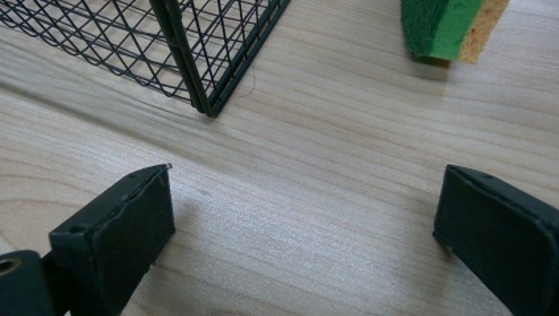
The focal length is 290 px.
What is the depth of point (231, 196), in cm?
10.3
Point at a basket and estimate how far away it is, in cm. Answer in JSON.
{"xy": [181, 46], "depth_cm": 8.3}
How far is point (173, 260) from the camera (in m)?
0.094
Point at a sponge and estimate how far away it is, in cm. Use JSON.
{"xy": [447, 25], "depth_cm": 11.0}
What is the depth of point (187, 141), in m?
0.114
